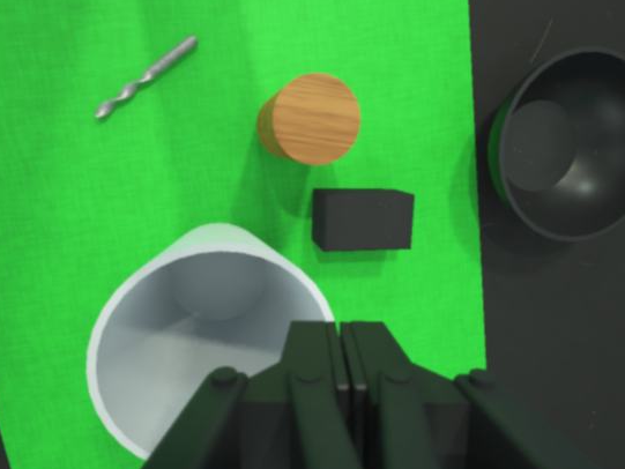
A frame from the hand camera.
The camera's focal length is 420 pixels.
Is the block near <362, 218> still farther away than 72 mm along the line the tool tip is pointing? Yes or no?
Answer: yes
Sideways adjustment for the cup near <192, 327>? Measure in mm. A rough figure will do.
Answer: Probably 72 mm to the left.
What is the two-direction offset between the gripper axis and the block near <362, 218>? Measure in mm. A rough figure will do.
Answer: It needs 26 mm to the right and 12 mm up.
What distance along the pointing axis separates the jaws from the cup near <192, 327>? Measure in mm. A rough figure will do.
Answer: 131 mm forward.
